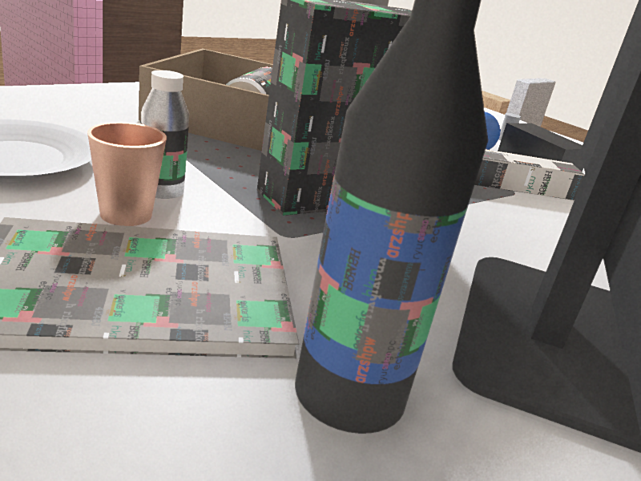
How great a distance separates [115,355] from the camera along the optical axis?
38.5 centimetres

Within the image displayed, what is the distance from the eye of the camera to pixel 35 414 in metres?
0.331

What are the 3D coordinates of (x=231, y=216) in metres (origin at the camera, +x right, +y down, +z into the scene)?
(-0.091, -0.024, 0.597)

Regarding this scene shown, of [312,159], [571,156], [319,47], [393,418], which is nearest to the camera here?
[393,418]

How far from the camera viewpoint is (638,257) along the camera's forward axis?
0.349 m

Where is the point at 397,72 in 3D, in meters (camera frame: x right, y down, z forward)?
(0.037, -0.081, 0.280)

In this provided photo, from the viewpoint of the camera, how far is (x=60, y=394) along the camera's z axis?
0.347m

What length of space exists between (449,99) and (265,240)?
29.1 cm

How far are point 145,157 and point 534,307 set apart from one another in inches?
14.26

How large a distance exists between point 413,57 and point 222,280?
0.828 ft

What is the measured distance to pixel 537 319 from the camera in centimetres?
46.8

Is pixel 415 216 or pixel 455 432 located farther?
pixel 455 432

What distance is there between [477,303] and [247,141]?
0.412 metres

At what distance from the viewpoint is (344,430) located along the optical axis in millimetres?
359

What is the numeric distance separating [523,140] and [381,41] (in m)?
0.451

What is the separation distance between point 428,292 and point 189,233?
0.885 feet

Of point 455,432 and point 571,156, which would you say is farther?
point 571,156

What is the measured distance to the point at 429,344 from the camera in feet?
1.497

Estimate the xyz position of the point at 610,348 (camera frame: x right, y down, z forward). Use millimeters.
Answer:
(237, 88, 477)

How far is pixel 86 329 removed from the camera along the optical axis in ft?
1.258

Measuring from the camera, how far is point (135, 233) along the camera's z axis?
50.6cm

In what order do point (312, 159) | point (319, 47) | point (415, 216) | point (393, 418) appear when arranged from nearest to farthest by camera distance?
1. point (415, 216)
2. point (393, 418)
3. point (319, 47)
4. point (312, 159)

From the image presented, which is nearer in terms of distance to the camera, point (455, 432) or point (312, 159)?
point (455, 432)
